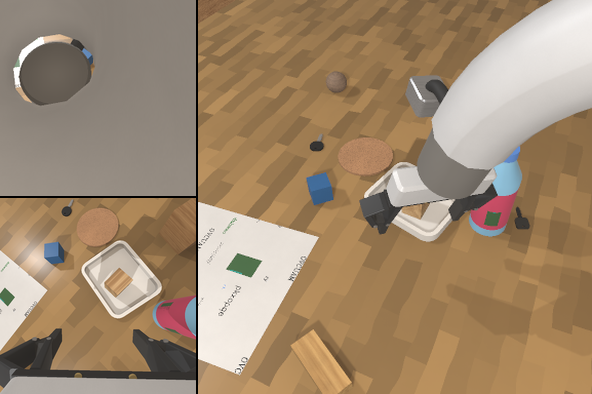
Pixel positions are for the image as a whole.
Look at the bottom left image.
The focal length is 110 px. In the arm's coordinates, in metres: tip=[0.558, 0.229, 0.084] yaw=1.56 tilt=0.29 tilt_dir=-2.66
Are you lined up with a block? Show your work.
Block: pixel (117, 282)
Where the gripper would land: (100, 326)
Error right in the image ≈ 0.033 m
Error up in the image ≈ 0.080 m
Image right, in the arm's axes = (cos(yaw), sin(yaw)) = (cos(1.56), sin(1.56)) = (0.011, 1.000)
Image up, in the arm's axes = (-sin(yaw), cos(yaw)) = (-1.000, 0.011)
Move = error right × image right + error up × image up = 0.033 × (0.011, 1.000) + 0.080 × (-1.000, 0.011) = (-0.080, 0.034) m
Goal = tip + move = (0.558, 0.229) + (-0.080, 0.034) = (0.478, 0.263) m
Length of the move = √((-0.080)² + 0.034²) = 0.087 m
Lined up (within 0.02 m)? 0.087 ≥ 0.02, so no
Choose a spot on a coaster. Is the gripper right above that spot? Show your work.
Coaster: pixel (97, 227)
Where the gripper would land: (100, 326)
Error right in the image ≈ -0.003 m
Error up in the image ≈ 0.223 m
Image right, in the arm's axes = (cos(yaw), sin(yaw)) = (cos(1.56), sin(1.56)) = (0.011, 1.000)
Image up, in the arm's axes = (-sin(yaw), cos(yaw)) = (-1.000, 0.011)
Move = error right × image right + error up × image up = -0.003 × (0.011, 1.000) + 0.223 × (-1.000, 0.011) = (-0.223, -0.001) m
Goal = tip + move = (0.558, 0.229) + (-0.223, -0.001) = (0.335, 0.228) m
Length of the move = √((-0.223)² + (-0.001)²) = 0.223 m
Lined up (within 0.02 m)? 0.223 ≥ 0.02, so no
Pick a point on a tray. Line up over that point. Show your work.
Tray: pixel (131, 266)
Where the gripper would land: (100, 326)
Error right in the image ≈ 0.067 m
Error up in the image ≈ 0.124 m
Image right, in the arm's axes = (cos(yaw), sin(yaw)) = (cos(1.56), sin(1.56)) = (0.011, 1.000)
Image up, in the arm's axes = (-sin(yaw), cos(yaw)) = (-1.000, 0.011)
Move = error right × image right + error up × image up = 0.067 × (0.011, 1.000) + 0.124 × (-1.000, 0.011) = (-0.123, 0.068) m
Goal = tip + move = (0.558, 0.229) + (-0.123, 0.068) = (0.435, 0.297) m
Length of the move = √((-0.123)² + 0.068²) = 0.141 m
Lined up to begin with (within 0.02 m)? 0.141 ≥ 0.02, so no
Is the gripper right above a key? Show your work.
Key: pixel (67, 209)
Where the gripper would land: (100, 326)
Error right in the image ≈ -0.078 m
Error up in the image ≈ 0.282 m
Image right, in the arm's axes = (cos(yaw), sin(yaw)) = (cos(1.56), sin(1.56)) = (0.011, 1.000)
Image up, in the arm's axes = (-sin(yaw), cos(yaw)) = (-1.000, 0.011)
Move = error right × image right + error up × image up = -0.078 × (0.011, 1.000) + 0.282 × (-1.000, 0.011) = (-0.283, -0.075) m
Goal = tip + move = (0.558, 0.229) + (-0.283, -0.075) = (0.275, 0.154) m
Length of the move = √((-0.283)² + (-0.075)²) = 0.293 m
Lined up (within 0.02 m)? 0.293 ≥ 0.02, so no
